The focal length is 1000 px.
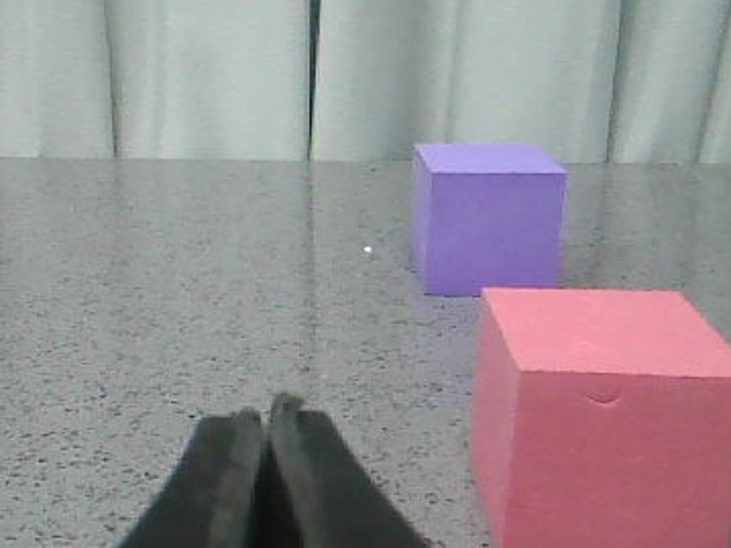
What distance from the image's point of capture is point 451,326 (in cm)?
43.9

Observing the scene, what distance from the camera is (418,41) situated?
722 mm

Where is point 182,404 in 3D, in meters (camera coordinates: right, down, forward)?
(-0.067, 0.048, 0.361)

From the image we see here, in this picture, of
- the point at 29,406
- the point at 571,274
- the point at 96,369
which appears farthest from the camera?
the point at 571,274

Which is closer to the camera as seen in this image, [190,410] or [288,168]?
[190,410]

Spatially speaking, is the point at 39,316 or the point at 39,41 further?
the point at 39,41

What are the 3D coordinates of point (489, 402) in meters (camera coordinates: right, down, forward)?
(0.036, 0.037, 0.299)

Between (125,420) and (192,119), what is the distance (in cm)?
40.9

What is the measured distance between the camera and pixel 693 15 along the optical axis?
0.70m

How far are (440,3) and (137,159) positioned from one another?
0.806 ft

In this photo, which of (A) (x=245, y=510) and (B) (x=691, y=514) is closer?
(A) (x=245, y=510)

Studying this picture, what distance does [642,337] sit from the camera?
0.28 metres

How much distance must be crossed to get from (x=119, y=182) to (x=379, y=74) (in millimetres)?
202

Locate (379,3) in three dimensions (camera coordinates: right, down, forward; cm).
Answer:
(1.0, -18.9, 69.6)

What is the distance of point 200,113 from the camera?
71.9cm

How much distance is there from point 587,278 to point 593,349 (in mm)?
240

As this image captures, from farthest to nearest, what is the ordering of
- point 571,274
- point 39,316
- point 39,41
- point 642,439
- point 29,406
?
point 39,41
point 571,274
point 39,316
point 29,406
point 642,439

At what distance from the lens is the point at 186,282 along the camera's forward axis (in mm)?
482

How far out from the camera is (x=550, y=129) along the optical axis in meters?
0.73

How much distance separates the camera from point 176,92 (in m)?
0.71

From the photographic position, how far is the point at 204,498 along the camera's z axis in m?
0.10

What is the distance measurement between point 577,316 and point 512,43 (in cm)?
45.1
